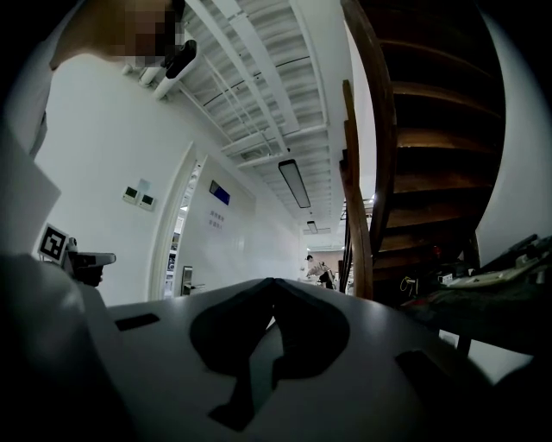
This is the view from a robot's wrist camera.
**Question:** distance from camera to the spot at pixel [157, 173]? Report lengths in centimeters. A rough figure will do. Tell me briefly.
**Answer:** The spot at pixel [157, 173] lies at roughly 67 cm from the camera.

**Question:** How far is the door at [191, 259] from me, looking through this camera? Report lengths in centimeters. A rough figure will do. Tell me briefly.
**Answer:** The distance between the lens and the door at [191, 259] is 78 cm.

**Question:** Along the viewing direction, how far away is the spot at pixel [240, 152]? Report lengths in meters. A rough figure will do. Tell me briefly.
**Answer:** Measured from the camera, the spot at pixel [240, 152] is 1.31 m away.

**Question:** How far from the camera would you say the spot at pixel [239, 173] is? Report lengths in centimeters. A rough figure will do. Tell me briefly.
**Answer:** The spot at pixel [239, 173] has a depth from the camera of 155 cm.

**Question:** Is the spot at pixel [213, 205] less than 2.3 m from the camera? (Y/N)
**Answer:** Y

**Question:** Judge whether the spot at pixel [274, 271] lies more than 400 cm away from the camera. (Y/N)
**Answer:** N

